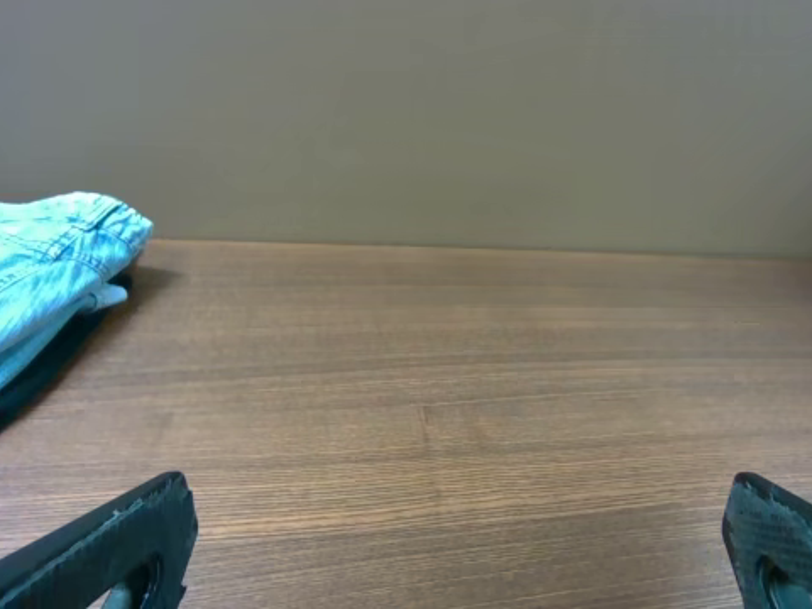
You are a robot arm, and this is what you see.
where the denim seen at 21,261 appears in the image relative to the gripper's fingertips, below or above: above
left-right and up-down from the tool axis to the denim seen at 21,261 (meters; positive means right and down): (-0.312, 0.067)
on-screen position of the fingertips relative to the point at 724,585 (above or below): above
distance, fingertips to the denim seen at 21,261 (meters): 0.428
